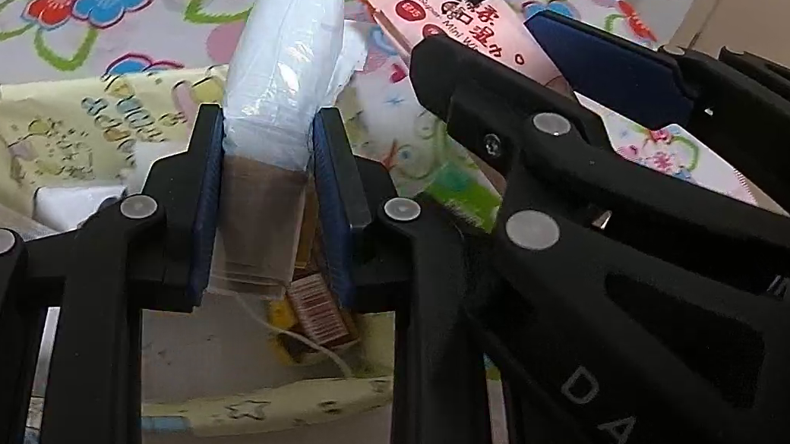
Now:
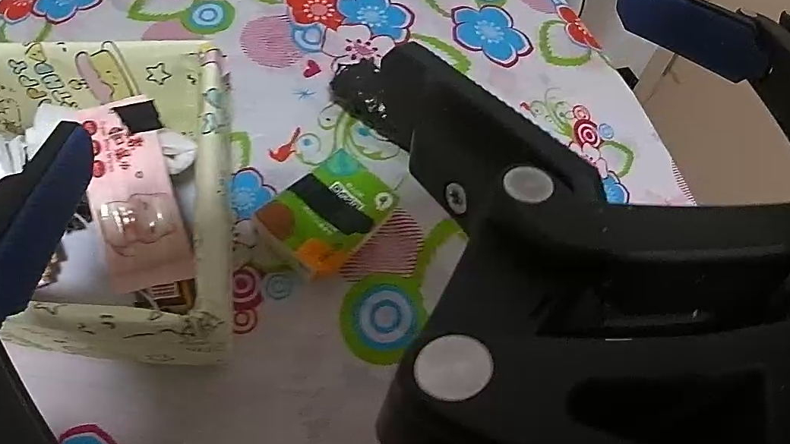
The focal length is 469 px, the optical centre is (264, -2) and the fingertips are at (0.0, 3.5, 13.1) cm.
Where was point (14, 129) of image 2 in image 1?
[83, 175]
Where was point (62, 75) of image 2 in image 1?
[153, 110]
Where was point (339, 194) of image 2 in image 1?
[455, 211]
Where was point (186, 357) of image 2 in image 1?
[357, 409]
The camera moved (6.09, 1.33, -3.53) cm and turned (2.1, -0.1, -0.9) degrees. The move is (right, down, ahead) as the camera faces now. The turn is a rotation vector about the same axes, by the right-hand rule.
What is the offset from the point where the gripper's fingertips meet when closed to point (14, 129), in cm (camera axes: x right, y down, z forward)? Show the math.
Match in image 1: (83, 175)
Lens distortion: too large to triangulate
Depth: about 26.2 cm
Right of the camera: about -16.0 cm
Down from the camera: about 8.4 cm
Offset = (right, down, depth) - fingertips = (-16.0, 8.4, 26.2) - (0.0, 3.5, 13.1) = (-16.0, 4.9, 13.1) cm
Between the fingers? no
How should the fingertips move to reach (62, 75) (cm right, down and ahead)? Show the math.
Match in image 1: (153, 110)
Lens distortion: too large to triangulate
Depth: about 24.7 cm
Right of the camera: about -11.5 cm
Down from the camera: about 4.4 cm
Offset = (right, down, depth) - fingertips = (-11.5, 4.4, 24.7) - (0.0, 3.5, 13.1) = (-11.5, 0.9, 11.6) cm
Between the fingers? no
